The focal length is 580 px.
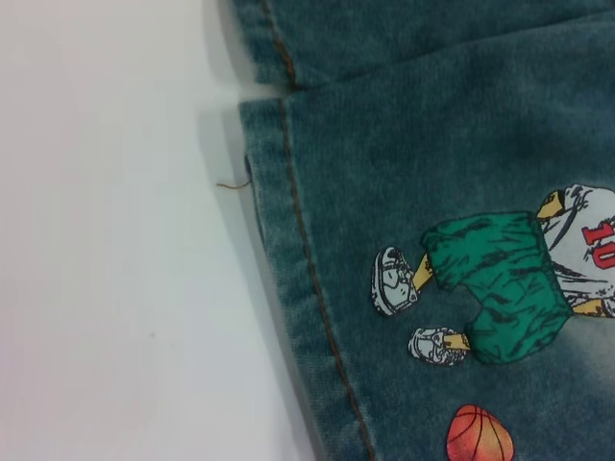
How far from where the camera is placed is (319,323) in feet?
0.680

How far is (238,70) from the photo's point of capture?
0.708 ft

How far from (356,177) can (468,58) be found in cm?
6.8

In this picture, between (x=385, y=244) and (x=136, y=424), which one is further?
(x=385, y=244)

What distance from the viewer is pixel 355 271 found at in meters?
0.216

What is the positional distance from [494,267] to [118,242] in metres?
0.145

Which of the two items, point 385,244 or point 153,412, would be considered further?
point 385,244

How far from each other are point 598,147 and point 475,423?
134 millimetres

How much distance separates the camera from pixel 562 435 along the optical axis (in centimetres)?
23.2

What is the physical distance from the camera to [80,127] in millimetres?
194

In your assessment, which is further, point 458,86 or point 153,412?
point 458,86

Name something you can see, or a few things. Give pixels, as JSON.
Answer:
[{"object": "loose thread", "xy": [233, 187]}]

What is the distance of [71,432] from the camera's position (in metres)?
0.176

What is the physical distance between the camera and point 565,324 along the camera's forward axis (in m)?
0.244

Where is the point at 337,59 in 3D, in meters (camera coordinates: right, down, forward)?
(0.014, -0.067, 0.224)

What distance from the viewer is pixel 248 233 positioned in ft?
0.676

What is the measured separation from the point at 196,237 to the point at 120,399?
5.6 cm

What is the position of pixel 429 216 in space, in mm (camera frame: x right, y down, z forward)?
(50, -7, 231)
